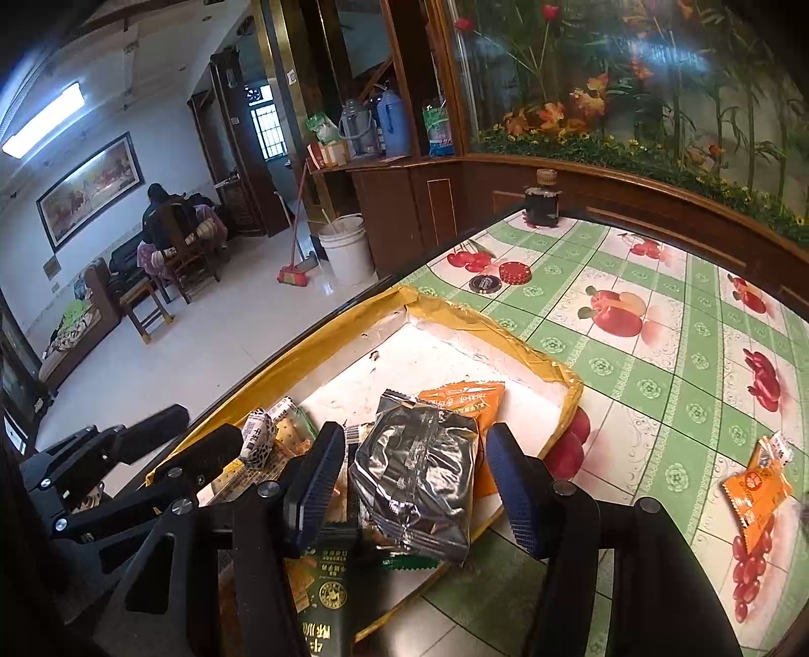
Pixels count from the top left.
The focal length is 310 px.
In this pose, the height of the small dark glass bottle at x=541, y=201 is 81 mm.
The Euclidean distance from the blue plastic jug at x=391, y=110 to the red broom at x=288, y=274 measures 1371 mm.
